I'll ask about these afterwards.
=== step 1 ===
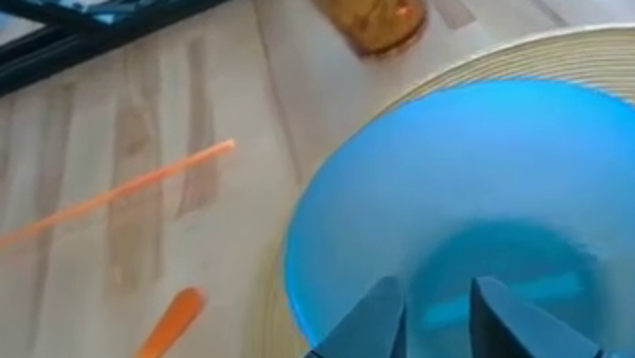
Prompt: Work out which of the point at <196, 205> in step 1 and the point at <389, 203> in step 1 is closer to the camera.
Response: The point at <389, 203> in step 1

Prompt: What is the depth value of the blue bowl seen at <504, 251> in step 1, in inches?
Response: 11.7 inches

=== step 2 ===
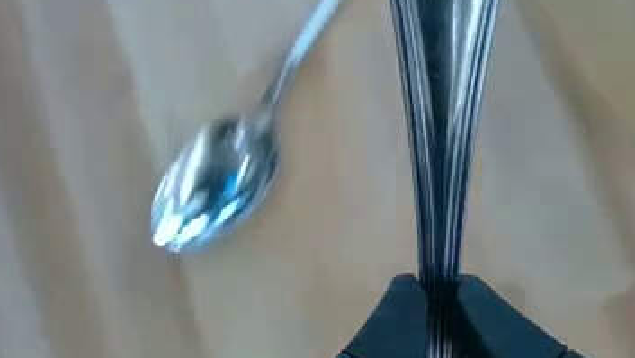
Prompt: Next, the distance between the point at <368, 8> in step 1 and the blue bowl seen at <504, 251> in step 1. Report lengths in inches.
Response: 8.2 inches

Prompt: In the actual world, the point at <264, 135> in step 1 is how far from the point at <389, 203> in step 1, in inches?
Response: 6.4 inches

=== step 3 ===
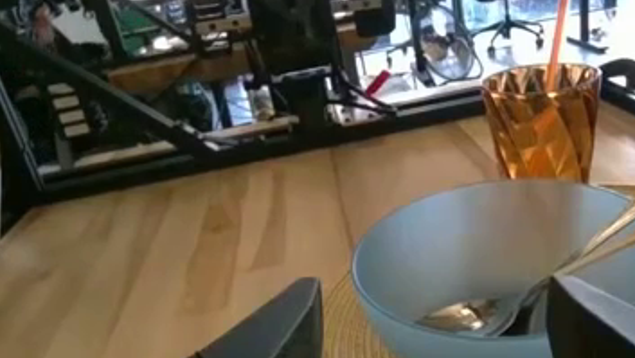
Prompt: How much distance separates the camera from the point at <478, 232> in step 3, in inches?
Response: 15.4 inches

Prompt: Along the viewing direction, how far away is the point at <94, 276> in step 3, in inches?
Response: 21.6 inches

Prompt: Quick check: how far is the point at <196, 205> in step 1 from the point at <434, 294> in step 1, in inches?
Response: 7.4 inches

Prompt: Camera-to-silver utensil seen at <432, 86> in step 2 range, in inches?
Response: 3.7 inches

